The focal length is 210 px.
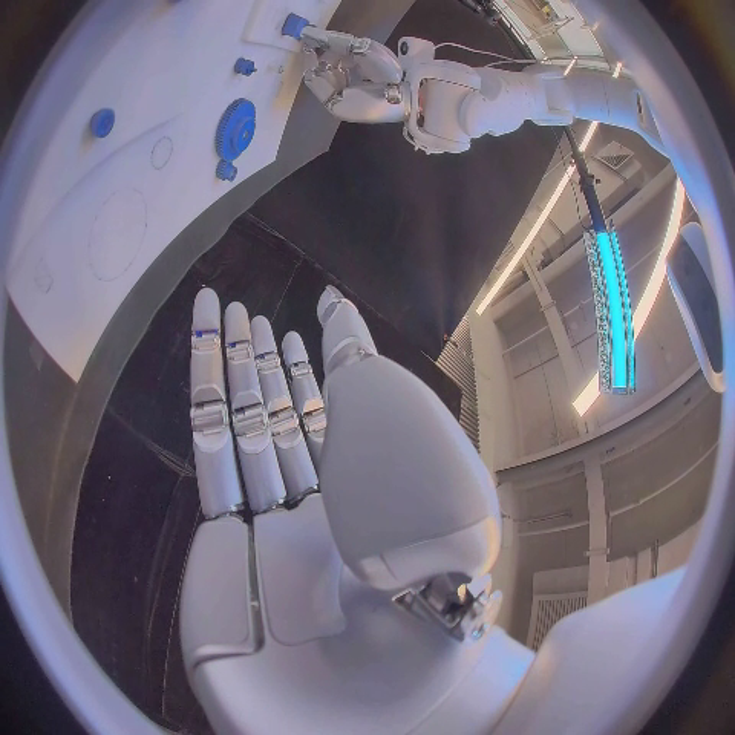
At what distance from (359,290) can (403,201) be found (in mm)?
482

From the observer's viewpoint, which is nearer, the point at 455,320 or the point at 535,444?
the point at 455,320

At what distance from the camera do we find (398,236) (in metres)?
1.002

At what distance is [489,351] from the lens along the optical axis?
2.172m

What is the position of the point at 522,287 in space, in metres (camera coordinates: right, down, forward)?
(2.334, -0.917, 2.333)

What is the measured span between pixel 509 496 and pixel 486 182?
2.057 metres

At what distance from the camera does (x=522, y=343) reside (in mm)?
2373

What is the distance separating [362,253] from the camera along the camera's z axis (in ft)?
3.514

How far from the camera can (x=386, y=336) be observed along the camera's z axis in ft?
4.139

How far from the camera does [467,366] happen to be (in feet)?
5.727

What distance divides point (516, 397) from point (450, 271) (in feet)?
6.920

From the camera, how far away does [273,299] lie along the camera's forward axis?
895mm

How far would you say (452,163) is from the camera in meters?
0.748

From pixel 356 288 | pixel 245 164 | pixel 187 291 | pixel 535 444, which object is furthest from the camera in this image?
pixel 535 444

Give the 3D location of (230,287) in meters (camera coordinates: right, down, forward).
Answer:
(-0.579, -0.286, 0.791)

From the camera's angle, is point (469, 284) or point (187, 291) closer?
point (187, 291)

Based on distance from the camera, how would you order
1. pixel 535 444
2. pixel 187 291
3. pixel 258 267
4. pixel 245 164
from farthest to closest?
pixel 535 444 > pixel 258 267 > pixel 187 291 > pixel 245 164

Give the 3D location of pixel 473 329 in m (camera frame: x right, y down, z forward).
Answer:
(1.275, -0.331, 2.095)

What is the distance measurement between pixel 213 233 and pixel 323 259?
36.16 inches

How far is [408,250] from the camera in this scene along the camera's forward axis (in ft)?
3.421

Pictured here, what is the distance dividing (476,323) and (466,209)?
1600 millimetres

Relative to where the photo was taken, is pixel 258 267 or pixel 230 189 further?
pixel 258 267

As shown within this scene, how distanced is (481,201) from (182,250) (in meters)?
1.216
